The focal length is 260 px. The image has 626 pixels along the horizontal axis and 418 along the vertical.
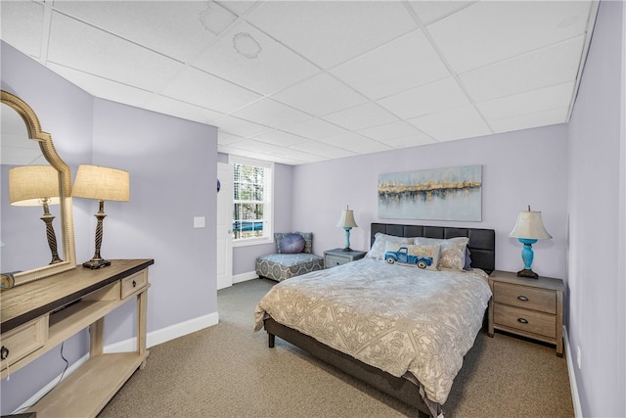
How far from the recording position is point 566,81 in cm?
202

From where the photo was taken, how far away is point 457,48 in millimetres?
1646

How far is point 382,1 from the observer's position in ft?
4.24

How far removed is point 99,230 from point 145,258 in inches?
24.3

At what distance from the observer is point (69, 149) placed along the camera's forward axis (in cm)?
217

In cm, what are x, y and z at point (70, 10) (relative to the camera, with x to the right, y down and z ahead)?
(-126, -103, 137)

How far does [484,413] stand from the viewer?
6.01 feet

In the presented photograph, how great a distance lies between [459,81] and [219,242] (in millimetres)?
4090

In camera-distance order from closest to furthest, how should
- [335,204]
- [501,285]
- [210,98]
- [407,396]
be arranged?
[407,396] → [210,98] → [501,285] → [335,204]

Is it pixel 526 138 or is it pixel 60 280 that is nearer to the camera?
pixel 60 280

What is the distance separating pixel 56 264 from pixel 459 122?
3.90 meters

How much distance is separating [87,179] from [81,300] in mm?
907

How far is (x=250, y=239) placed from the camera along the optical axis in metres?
5.30

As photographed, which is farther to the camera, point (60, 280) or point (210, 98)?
point (210, 98)

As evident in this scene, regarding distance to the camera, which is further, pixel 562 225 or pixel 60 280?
pixel 562 225

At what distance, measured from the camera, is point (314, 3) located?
130cm

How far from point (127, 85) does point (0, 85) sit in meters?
0.73

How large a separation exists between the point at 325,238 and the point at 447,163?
2580 millimetres

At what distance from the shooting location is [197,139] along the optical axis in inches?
122

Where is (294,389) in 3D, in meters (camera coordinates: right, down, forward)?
(-0.14, 1.42, 2.09)

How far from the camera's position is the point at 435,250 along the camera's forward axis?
10.6ft

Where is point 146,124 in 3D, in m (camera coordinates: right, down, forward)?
(-1.71, -0.86, 2.71)

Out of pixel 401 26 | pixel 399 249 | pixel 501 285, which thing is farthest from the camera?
pixel 399 249
